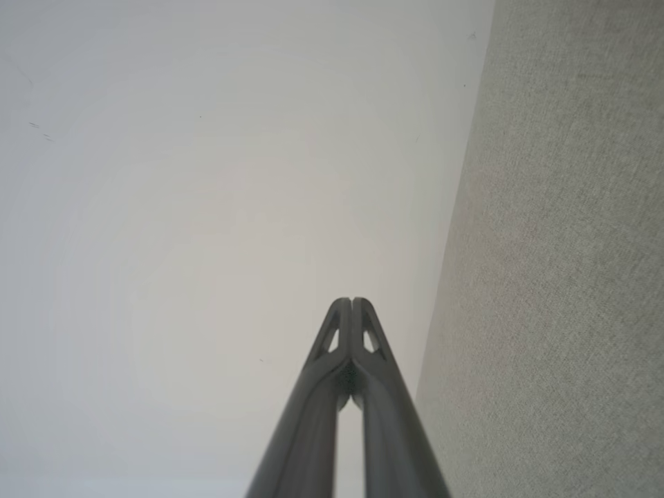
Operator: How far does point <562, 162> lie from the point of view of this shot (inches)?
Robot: 7.3 inches.
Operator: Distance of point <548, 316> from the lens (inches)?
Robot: 7.4 inches.
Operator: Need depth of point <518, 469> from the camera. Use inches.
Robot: 8.1 inches.
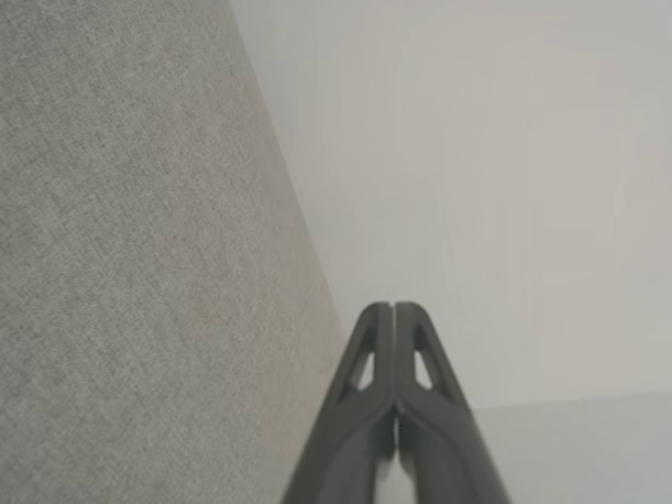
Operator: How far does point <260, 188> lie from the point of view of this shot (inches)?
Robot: 14.5 inches.
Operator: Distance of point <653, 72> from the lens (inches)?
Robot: 17.6 inches.
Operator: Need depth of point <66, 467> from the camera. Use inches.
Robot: 7.1 inches.
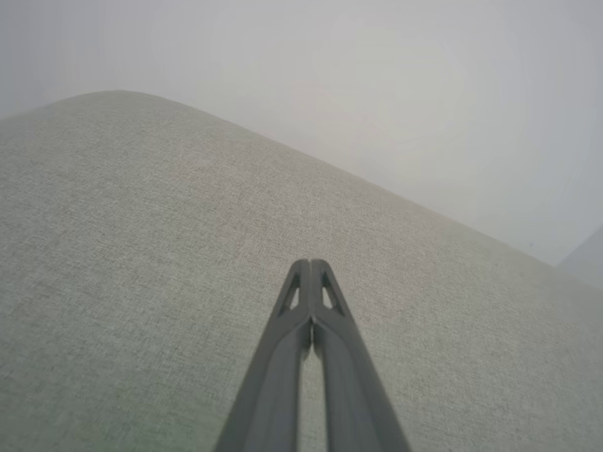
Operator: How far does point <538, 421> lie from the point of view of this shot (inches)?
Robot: 8.5 inches.
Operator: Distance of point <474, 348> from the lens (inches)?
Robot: 9.8 inches.
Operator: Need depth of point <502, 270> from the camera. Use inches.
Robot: 14.7 inches.
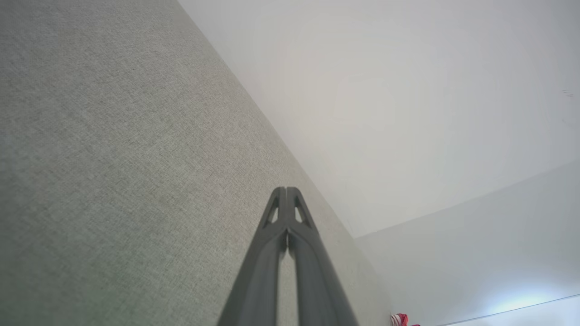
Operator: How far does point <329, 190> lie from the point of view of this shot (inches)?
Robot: 29.4 inches.
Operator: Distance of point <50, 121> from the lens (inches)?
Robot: 5.2 inches.
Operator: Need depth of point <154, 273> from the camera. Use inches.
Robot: 5.7 inches.
